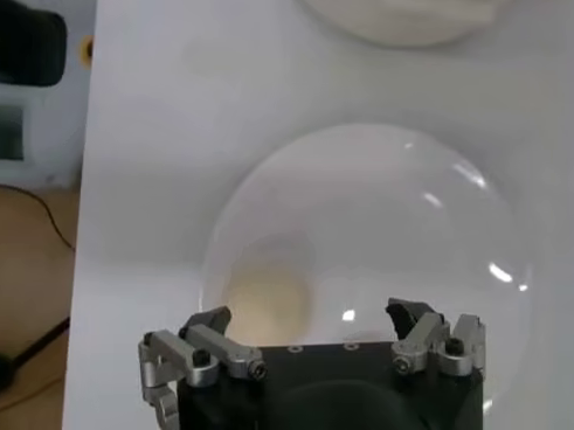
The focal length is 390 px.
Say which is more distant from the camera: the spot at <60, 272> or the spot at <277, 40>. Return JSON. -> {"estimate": "spot at <60, 272>"}
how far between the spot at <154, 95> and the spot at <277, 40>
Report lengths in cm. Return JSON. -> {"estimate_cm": 13.6}
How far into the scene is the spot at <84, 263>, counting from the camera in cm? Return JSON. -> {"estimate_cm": 35.8}
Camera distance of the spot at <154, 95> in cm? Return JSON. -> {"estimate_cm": 37.9}
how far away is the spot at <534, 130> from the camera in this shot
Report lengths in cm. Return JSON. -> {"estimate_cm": 41.7}
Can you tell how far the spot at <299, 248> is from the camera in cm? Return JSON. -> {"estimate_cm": 37.8}
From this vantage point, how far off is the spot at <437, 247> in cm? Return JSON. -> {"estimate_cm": 39.2}
